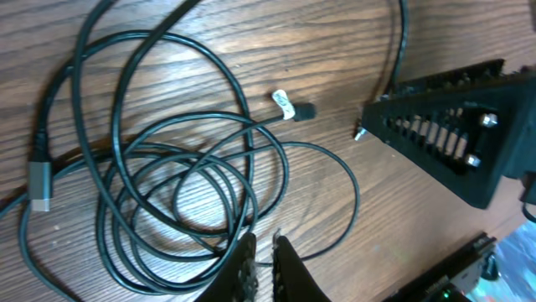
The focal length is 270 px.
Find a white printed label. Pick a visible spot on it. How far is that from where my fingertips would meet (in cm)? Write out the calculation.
Where the fingertips would meet: pixel (266, 247), depth: about 9.5 cm
White printed label: pixel (280, 96), depth: about 18.7 cm
Ahead = object depth - fingertip depth = 18.7 - 9.5 = 9.2 cm
Right of the fingertips: about 0.9 cm
Down from the fingertips: about -7.1 cm
Straight-line distance = sqrt(ahead^2 + right^2 + down^2) = sqrt(9.2^2 + 0.9^2 + (-7.1)^2) = 11.7 cm
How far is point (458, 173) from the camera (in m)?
0.145
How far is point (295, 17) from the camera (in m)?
0.185
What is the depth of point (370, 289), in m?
0.348
